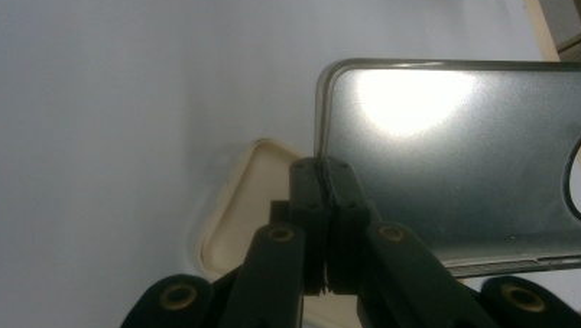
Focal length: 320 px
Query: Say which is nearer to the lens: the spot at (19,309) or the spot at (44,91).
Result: spot at (19,309)
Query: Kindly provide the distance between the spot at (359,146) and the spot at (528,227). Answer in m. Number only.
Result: 0.080
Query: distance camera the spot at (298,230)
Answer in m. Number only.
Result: 0.071
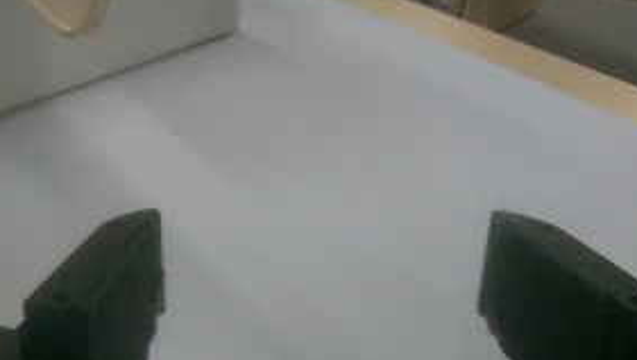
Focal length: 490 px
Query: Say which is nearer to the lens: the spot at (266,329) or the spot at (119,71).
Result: spot at (266,329)
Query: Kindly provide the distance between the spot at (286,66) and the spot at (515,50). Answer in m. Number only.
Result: 0.227
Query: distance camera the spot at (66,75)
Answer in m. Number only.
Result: 0.347
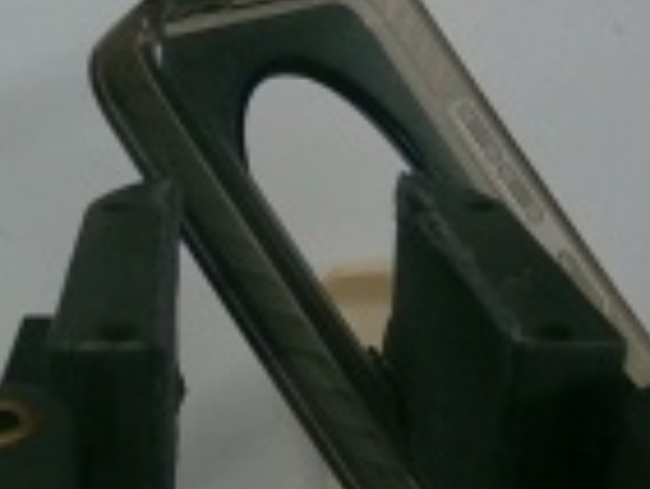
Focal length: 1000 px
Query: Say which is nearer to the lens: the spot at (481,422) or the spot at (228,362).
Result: spot at (481,422)
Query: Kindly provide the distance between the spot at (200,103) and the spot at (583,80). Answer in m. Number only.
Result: 0.220
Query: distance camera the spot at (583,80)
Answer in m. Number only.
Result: 0.313
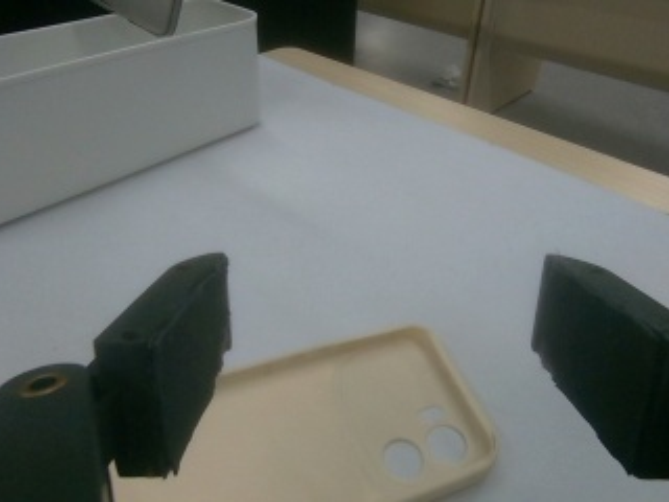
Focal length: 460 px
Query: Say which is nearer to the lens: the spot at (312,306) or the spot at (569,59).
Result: spot at (312,306)
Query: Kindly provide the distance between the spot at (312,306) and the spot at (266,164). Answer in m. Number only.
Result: 0.165
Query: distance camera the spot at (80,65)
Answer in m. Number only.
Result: 0.300
